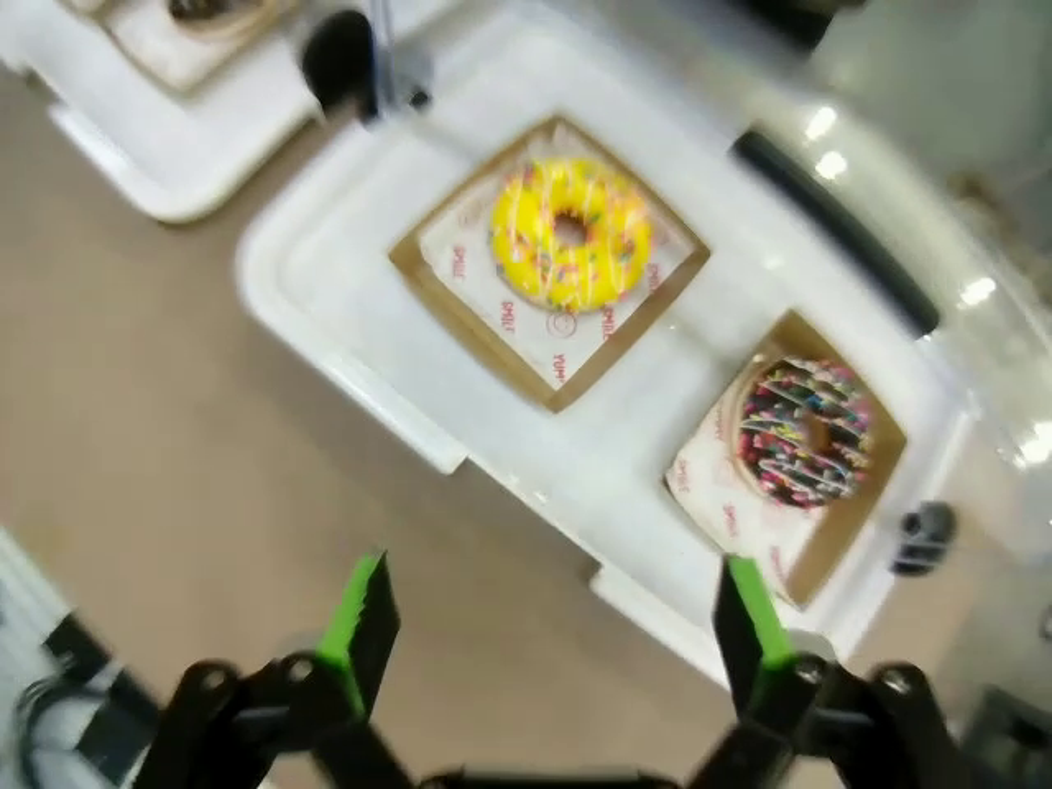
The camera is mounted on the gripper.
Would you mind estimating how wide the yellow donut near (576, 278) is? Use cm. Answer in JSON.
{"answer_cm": 9.1}
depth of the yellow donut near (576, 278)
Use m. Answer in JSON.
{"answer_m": 0.322}
